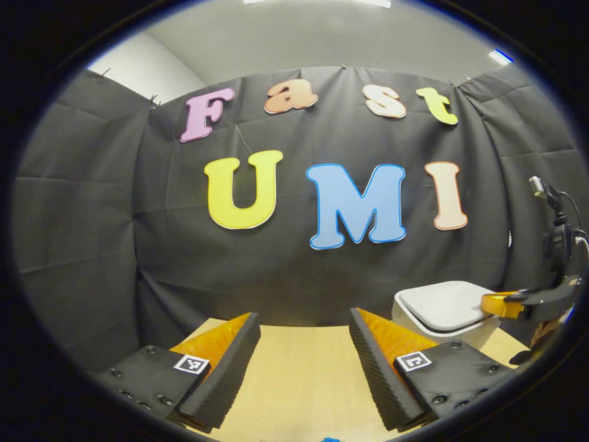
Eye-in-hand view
Prompt: In this picture, how far from the camera is the spot at x=466, y=262?
Response: Approximately 24.2 inches

Prompt: Does the spot at x=353, y=364 lie farther from the camera than the spot at x=283, y=299? Write 1 for yes and 0 for no.
Response: 0

Prompt: I'm trying to figure out if the spot at x=402, y=344 or the spot at x=355, y=175 is closer to the camera. Which?
Response: The spot at x=402, y=344

Prompt: If you measured straight from the spot at x=355, y=175 to the spot at x=283, y=299 with a ruler, what would you get?
Response: Approximately 23.6 inches

Prompt: What's the camera depth reading for the spot at x=202, y=212?
Response: Approximately 28.5 inches

